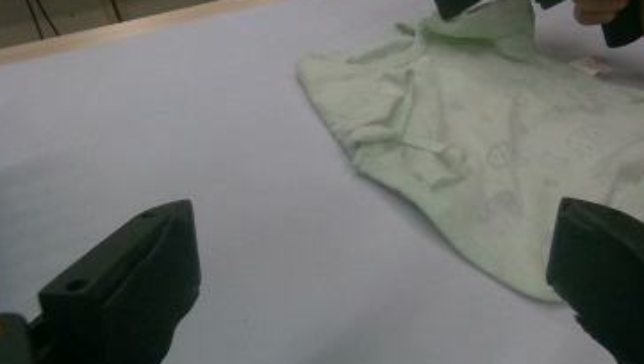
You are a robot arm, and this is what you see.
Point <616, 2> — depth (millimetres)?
270
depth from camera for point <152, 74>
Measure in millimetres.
305
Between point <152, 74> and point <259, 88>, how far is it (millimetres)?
88
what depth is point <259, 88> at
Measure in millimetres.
288
